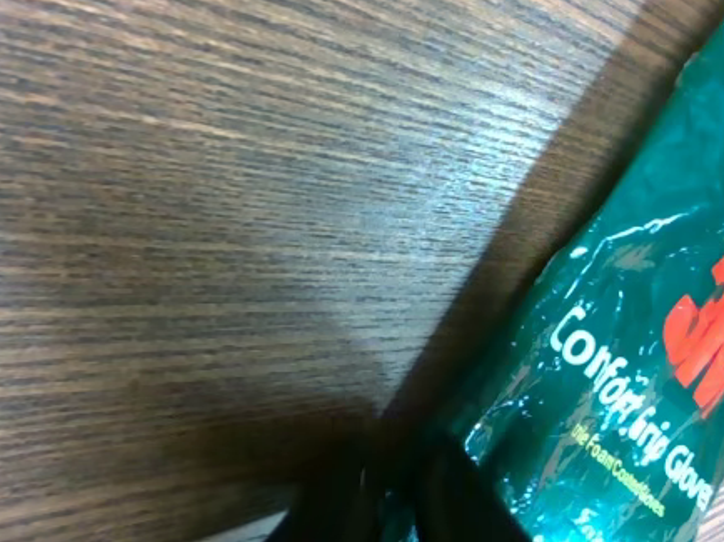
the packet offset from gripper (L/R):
right 5.1 cm
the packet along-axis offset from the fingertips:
2.5 cm
